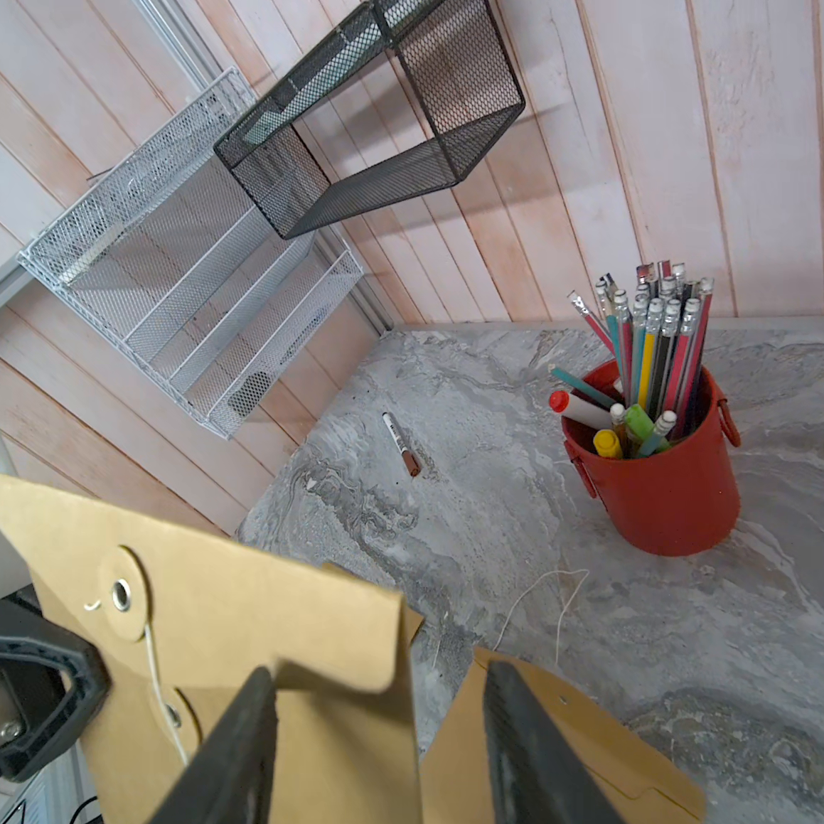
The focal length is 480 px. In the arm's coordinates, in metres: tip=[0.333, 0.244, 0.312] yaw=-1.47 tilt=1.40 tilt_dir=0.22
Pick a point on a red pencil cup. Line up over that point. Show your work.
Red pencil cup: at (671, 499)
Where the gripper would land: (388, 692)
Error right in the image ≈ 0.081 m
Error up in the image ≈ 0.184 m
Image right, in the arm's axes = (cos(yaw), sin(yaw)) = (cos(-1.47), sin(-1.47)) = (0.101, -0.995)
Image up, in the arm's axes = (-sin(yaw), cos(yaw)) = (0.995, 0.101)
Move = error right · image right + error up · image up = 0.081 · (0.101, -0.995) + 0.184 · (0.995, 0.101) = (0.191, -0.062) m
New position = tip + move = (0.333, 0.244) + (0.191, -0.062) = (0.524, 0.182) m
Distance to move = √(0.191² + (-0.062)²) = 0.201 m
Lined up before the move (within 0.02 m)? 0.201 ≥ 0.02, so no
